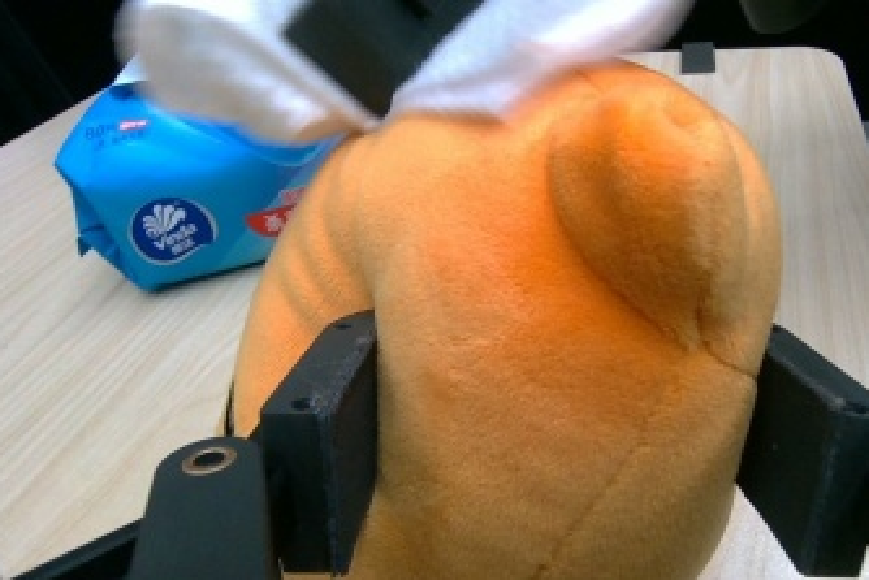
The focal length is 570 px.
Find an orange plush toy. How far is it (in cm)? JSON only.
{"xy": [547, 237], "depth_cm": 7.2}
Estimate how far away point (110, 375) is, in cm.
22.9
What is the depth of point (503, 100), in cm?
8.5
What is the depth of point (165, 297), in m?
0.26
